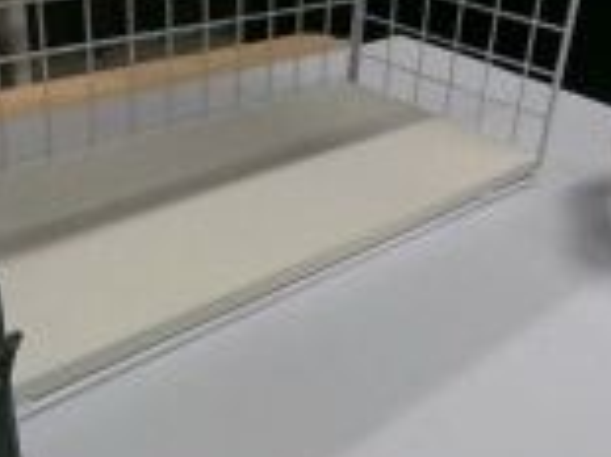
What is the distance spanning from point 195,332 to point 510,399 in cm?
12.7

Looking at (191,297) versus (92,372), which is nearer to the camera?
(92,372)

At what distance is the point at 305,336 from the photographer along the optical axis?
0.350 metres

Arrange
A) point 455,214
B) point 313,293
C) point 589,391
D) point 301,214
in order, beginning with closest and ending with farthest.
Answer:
point 589,391, point 313,293, point 301,214, point 455,214

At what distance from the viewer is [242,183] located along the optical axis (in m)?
0.440

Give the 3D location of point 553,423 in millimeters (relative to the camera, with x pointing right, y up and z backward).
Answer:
(93, -73, -311)

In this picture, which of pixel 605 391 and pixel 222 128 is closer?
pixel 605 391

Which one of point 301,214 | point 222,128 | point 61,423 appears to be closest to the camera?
point 61,423

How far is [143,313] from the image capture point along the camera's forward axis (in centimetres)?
33.1

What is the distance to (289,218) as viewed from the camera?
1.346 feet

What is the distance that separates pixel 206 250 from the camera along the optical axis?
37.8 cm

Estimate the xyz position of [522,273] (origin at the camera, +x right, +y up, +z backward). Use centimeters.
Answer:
(10.6, -2.2, -41.0)

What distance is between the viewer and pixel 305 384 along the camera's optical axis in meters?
0.321

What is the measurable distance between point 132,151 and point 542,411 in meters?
0.258

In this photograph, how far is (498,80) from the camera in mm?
649

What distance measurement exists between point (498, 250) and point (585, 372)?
10.2cm

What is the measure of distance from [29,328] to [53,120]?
20.5 cm

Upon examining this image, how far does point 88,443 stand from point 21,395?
2.8 cm

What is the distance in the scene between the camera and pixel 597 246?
442 millimetres

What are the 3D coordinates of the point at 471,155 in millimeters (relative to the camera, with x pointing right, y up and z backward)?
(97, 42, -499)

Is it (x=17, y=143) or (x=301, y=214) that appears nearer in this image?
(x=301, y=214)

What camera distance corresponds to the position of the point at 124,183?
428 millimetres

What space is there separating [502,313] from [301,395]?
0.112 m
